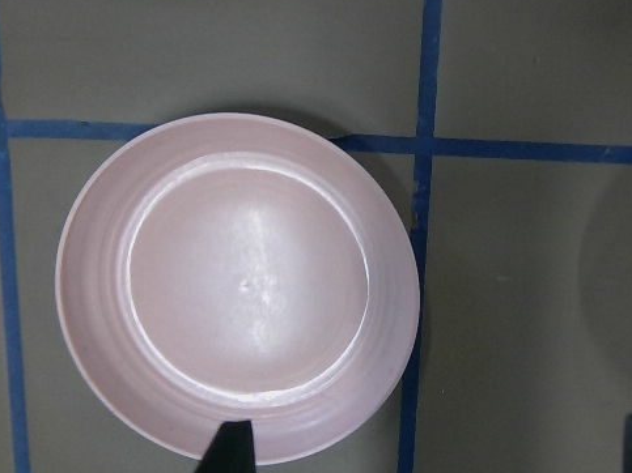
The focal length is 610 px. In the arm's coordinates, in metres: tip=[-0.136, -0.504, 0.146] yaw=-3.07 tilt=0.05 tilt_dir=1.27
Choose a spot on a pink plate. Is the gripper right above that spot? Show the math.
Pink plate: at (237, 284)
Going straight down, the gripper lands at: (418, 264)
Gap right in the picture ≈ -0.106 m
Gap up in the picture ≈ -0.013 m
Picture right, in the arm's axes = (cos(yaw), sin(yaw)) = (cos(-3.07), sin(-3.07)) = (-0.997, -0.072)
Picture up, in the arm's axes = (-sin(yaw), cos(yaw)) = (0.072, -0.997)
Move = gap right × picture right + gap up × picture up = -0.106 × (-0.997, -0.072) + (-0.013) × (0.072, -0.997) = (0.105, 0.021) m
Goal = tip + move = (-0.136, -0.504) + (0.105, 0.021) = (-0.031, -0.483) m
Distance to move = √(0.105² + 0.021²) = 0.107 m
Lined up (within 0.02 m)? 0.107 ≥ 0.02, so no
